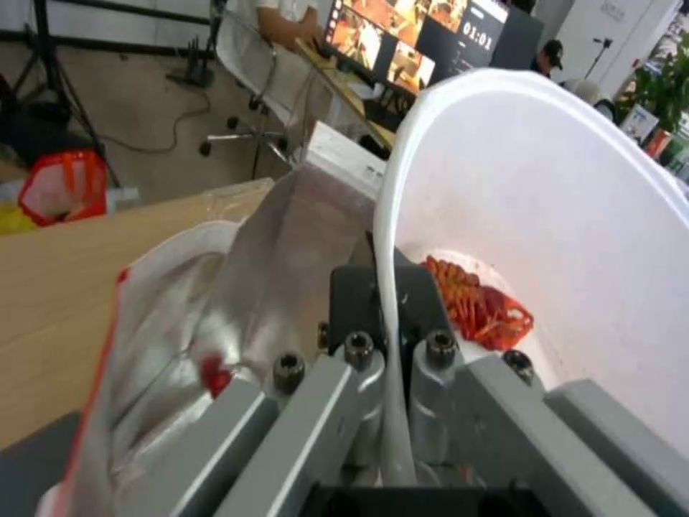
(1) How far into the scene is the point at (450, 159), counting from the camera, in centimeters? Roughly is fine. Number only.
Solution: 20
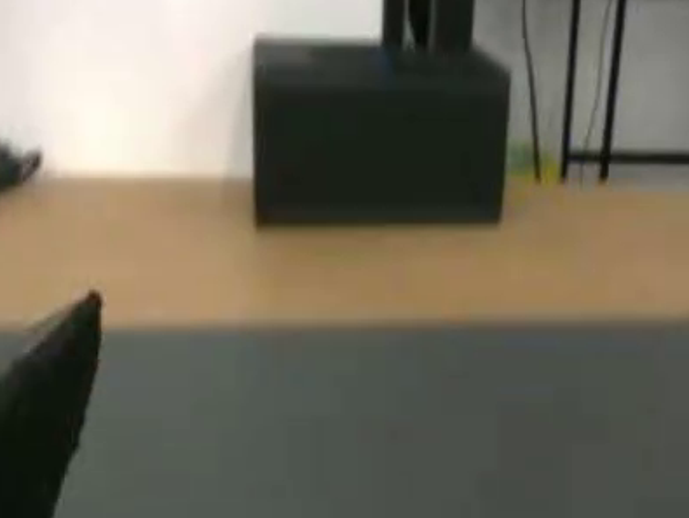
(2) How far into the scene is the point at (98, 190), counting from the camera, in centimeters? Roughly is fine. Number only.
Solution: 75
